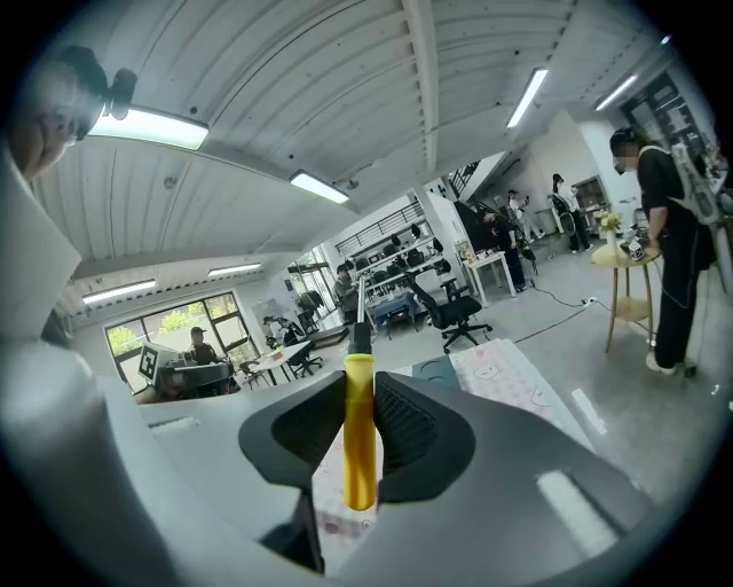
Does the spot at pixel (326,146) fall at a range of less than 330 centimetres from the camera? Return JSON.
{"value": true}
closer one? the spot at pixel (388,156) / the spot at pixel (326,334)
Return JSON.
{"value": "spot at pixel (388,156)"}
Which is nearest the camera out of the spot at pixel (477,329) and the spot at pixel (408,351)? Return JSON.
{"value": "spot at pixel (477,329)"}
